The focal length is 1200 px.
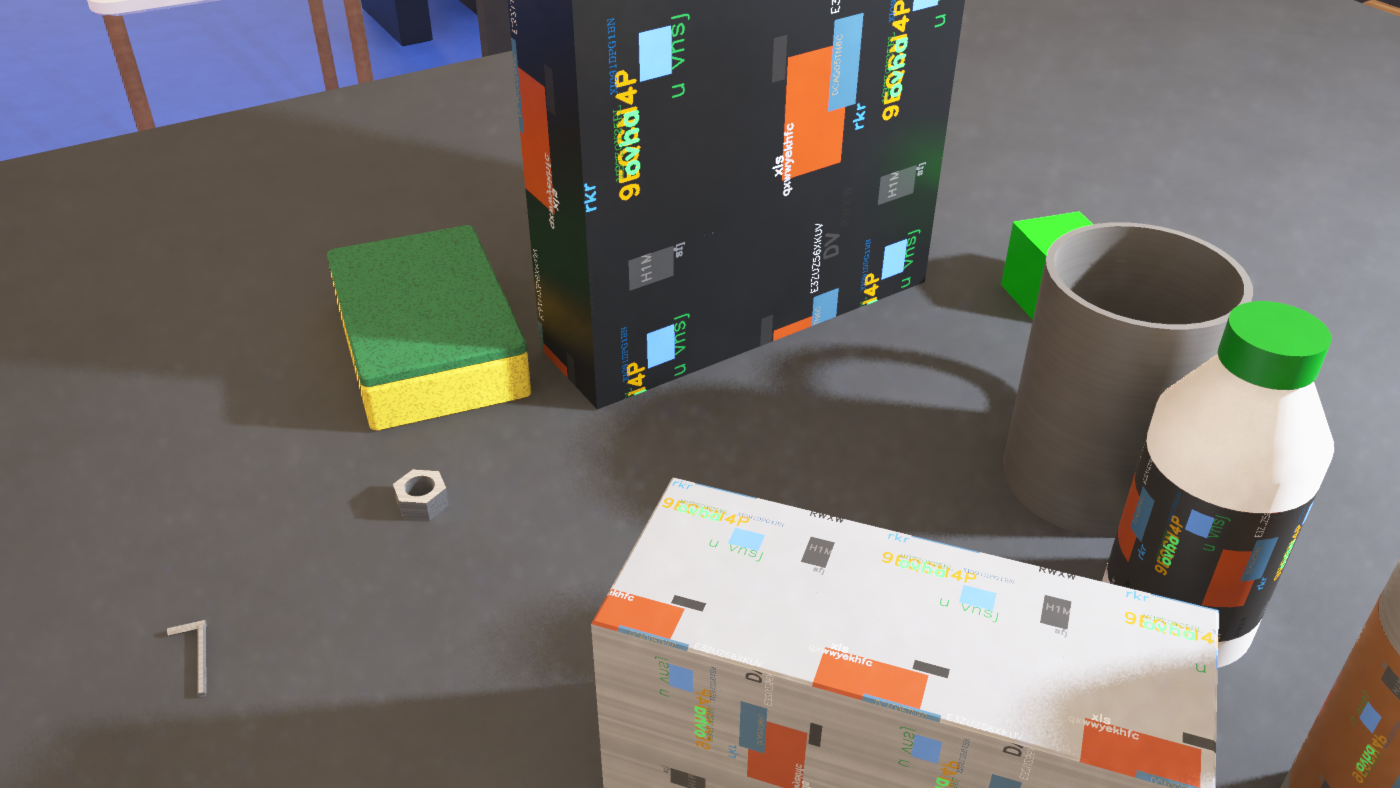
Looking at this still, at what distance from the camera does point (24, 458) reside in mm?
520

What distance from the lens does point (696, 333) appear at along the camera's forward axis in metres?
0.557

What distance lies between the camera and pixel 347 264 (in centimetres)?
58.6

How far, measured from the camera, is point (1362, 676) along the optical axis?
1.097 ft

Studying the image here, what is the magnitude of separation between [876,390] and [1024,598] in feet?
0.779

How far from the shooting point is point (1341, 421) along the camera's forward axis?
54.4 centimetres

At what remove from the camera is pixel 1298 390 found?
37.3cm

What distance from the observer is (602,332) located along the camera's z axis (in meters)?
0.524

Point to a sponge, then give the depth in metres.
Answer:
(428, 327), 0.544 metres

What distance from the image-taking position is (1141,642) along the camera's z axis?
0.318 m

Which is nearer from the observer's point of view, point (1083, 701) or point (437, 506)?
point (1083, 701)

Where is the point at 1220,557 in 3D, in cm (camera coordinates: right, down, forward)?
(17.3, 5.4, 39.8)

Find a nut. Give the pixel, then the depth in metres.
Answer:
(417, 487), 0.500 metres

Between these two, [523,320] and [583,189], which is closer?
[583,189]

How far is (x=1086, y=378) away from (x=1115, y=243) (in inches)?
2.74

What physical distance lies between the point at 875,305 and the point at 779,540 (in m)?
0.291

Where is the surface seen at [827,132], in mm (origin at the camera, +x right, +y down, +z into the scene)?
(57, -117, 536)

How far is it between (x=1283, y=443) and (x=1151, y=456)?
43mm
